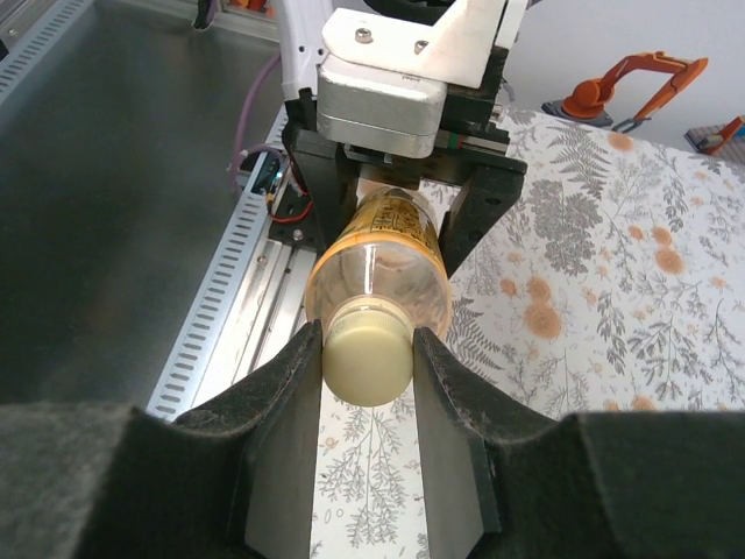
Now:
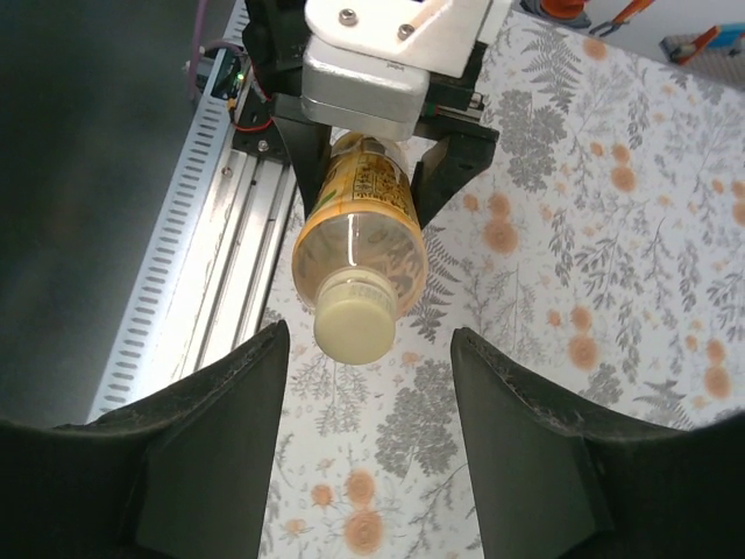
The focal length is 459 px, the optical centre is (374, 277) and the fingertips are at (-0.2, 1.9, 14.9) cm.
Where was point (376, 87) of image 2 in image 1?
[390, 97]
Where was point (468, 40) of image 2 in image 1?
[485, 45]
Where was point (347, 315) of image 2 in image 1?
[361, 343]
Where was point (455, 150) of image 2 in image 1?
[480, 182]
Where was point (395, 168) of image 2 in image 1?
[420, 212]
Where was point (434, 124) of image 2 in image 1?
[458, 156]
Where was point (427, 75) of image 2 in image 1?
[444, 86]
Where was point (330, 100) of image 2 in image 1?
[344, 114]
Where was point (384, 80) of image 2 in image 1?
[399, 89]
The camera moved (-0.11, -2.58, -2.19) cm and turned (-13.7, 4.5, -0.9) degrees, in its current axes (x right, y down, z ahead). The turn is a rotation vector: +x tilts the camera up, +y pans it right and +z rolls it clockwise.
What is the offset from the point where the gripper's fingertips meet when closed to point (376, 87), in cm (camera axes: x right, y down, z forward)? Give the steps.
In image 1: (390, 97)
Lens distortion: small
Corrected for the turn = (390, 97) rotated by (13.7, -4.5, 0.9) degrees = (358, -46)
Disparity in y = -46 - 87 = -133 px
Pixels from centre = -46 - 277 = -323 px
Depth = (focal length × move down - pixels from centre × move ahead) / disparity = (459 × (-2.58) - (-323) × (-2.19)) / (-133) = (-1184.22 - 707.37) / (-133) = -1891.59 / (-133) = 14.2 cm
Right of the camera = (x - centre x) × depth / focal length = (376 - 374) × 14.2 / 459 = 0.1 cm
Down from the camera = (y - centre y) × depth / focal length = (87 - 277) × 14.2 / 459 = -5.9 cm
Offset = (right, down, depth) - fingertips = (0.1, -5.9, 14.2) - (-0.2, 1.9, 14.9) = (0.3, -7.8, -0.7) cm
If I closed now, would that point be between the fingertips? no
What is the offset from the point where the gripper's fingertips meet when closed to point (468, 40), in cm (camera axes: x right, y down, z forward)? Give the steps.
In image 1: (485, 45)
Lens distortion: small
Corrected for the turn = (485, 45) rotated by (13.7, -4.5, 0.9) degrees = (468, -107)
Disparity in y = -107 - 40 = -147 px
Pixels from centre = -107 - 277 = -384 px
Depth = (focal length × move down - pixels from centre × move ahead) / disparity = (459 × (-2.58) - (-384) × (-2.19)) / (-147) = (-1184.22 - 840.96) / (-147) = -2025.18 / (-147) = 13.8 cm
Right of the camera = (x - centre x) × depth / focal length = (468 - 374) × 13.8 / 459 = 2.8 cm
Down from the camera = (y - centre y) × depth / focal length = (40 - 277) × 13.8 / 459 = -7.1 cm
Offset = (right, down, depth) - fingertips = (2.8, -7.1, 13.8) - (-0.2, 1.9, 14.9) = (3.0, -9.0, -1.1) cm
If I closed now, would that point be between the fingertips? no
